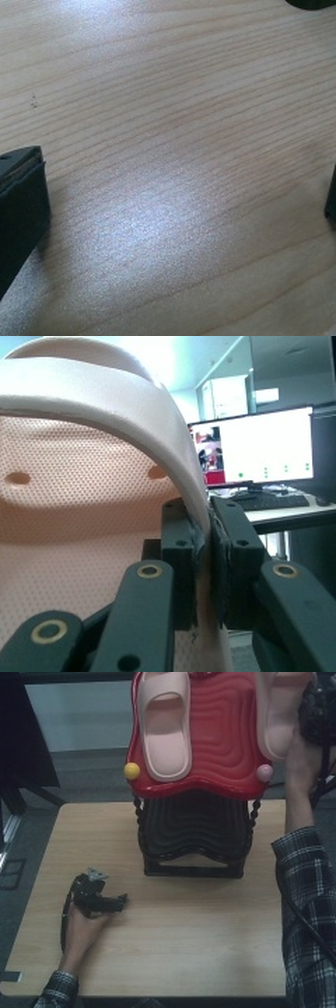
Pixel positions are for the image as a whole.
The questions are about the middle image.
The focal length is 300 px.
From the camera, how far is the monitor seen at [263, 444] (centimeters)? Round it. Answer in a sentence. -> The monitor seen at [263, 444] lies at roughly 150 centimeters from the camera.
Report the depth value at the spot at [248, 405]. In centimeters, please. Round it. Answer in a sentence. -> Looking through the camera, the spot at [248, 405] is about 481 centimeters away.
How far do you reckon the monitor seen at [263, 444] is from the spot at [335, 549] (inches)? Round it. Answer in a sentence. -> Between the monitor seen at [263, 444] and the spot at [335, 549], the distance is 25 inches.
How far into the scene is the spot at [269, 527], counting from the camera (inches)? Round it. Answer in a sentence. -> From where the picture was taken, the spot at [269, 527] is about 38 inches away.
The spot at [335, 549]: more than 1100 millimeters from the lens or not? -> yes
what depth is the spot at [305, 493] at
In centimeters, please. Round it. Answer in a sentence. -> From the lens, the spot at [305, 493] is about 152 centimeters away.
